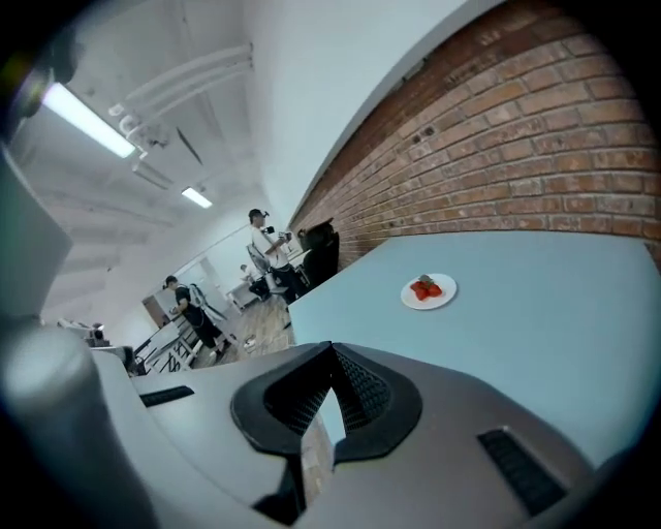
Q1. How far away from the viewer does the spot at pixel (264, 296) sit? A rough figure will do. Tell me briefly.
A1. Around 13 ft.

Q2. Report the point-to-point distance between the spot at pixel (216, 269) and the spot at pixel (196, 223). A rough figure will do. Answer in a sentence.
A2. They're about 5 ft apart.

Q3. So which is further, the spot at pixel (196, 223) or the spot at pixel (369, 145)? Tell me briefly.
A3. Probably the spot at pixel (196, 223).

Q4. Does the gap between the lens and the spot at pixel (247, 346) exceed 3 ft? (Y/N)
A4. Y

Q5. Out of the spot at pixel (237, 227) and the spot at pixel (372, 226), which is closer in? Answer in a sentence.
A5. I'd say the spot at pixel (372, 226).

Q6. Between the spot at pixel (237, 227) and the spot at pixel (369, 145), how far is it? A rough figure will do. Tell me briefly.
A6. Around 14 ft, point to point.

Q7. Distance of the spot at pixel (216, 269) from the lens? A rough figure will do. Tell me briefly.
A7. Roughly 13 ft from the viewpoint.

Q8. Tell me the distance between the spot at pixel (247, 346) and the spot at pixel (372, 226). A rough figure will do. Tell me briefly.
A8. Looks like 8 ft.

